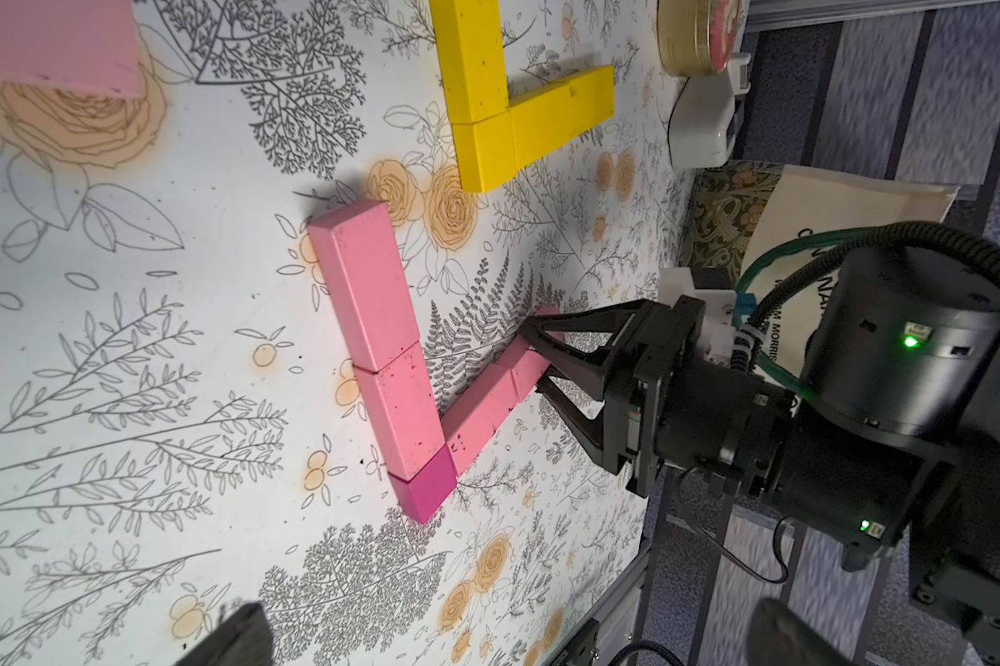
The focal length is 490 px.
If you slide a card upward over the picture from the bottom, which of the pink block at pixel (353, 235) or the matte pink brick at pixel (397, 392) disappears sooner? The matte pink brick
Scrolling through this picture from its lower end, which of the pink block at pixel (353, 235) or the matte pink brick at pixel (397, 392) do you come across first? The matte pink brick
